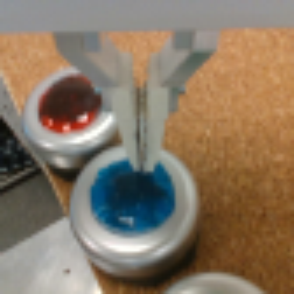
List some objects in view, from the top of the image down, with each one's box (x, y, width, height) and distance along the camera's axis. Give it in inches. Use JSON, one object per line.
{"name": "round silver object", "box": [21, 66, 95, 106], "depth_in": 8.4}
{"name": "red push light", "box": [38, 77, 64, 56], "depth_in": 8.6}
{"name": "round silver object", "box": [70, 147, 130, 133], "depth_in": 6.7}
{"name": "blue push light", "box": [91, 161, 84, 73], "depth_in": 7.0}
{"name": "silver metal plate", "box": [0, 217, 102, 77], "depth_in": 27.0}

